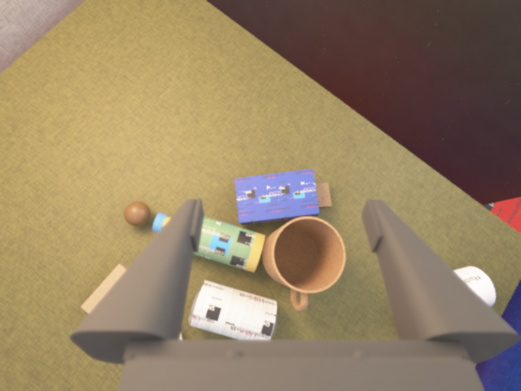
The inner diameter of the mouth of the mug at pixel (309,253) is 92 mm.
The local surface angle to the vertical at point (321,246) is 0 degrees.
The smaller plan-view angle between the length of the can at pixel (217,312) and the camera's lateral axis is 16 degrees.
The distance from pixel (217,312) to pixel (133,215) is 192 mm.
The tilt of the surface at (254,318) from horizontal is 8 degrees.
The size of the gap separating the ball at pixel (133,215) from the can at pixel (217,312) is 128 mm.
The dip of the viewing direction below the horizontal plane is 77 degrees.
